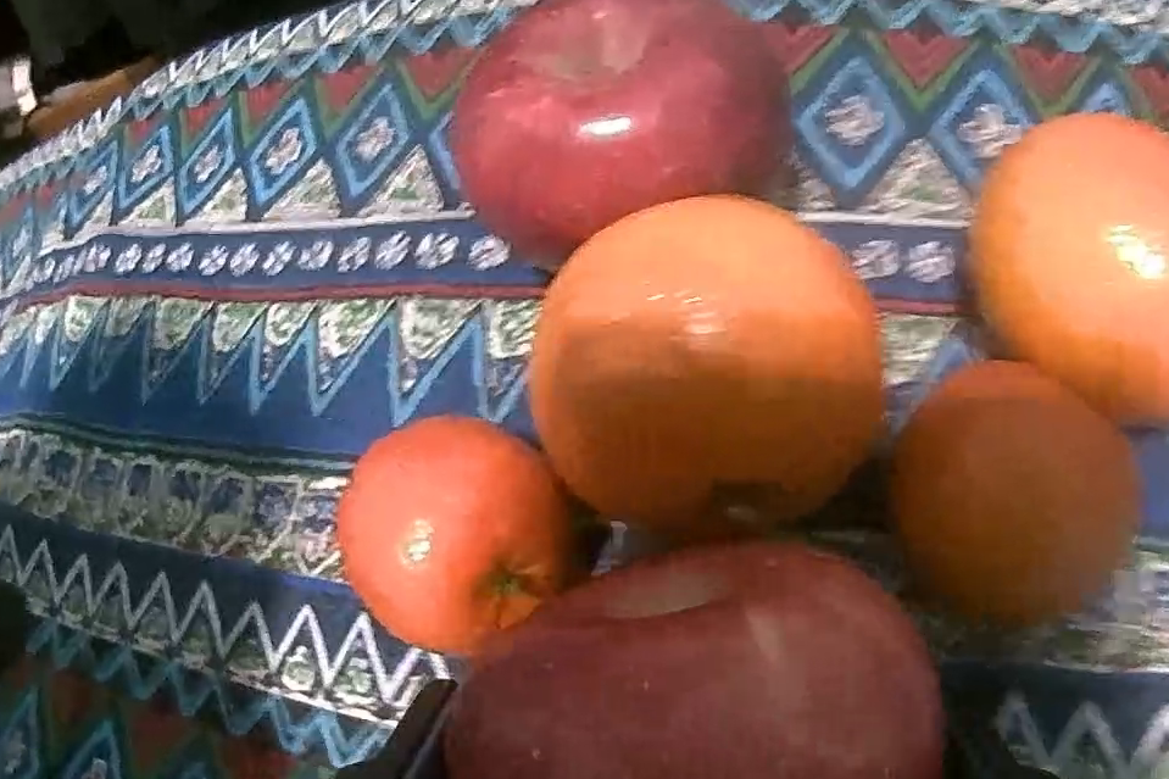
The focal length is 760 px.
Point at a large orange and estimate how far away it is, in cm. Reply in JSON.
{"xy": [703, 361], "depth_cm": 11.0}
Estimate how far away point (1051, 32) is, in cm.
16.1
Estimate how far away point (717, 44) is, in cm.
12.3
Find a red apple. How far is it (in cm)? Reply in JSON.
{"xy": [697, 768], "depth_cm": 7.5}
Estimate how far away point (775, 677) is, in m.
0.080
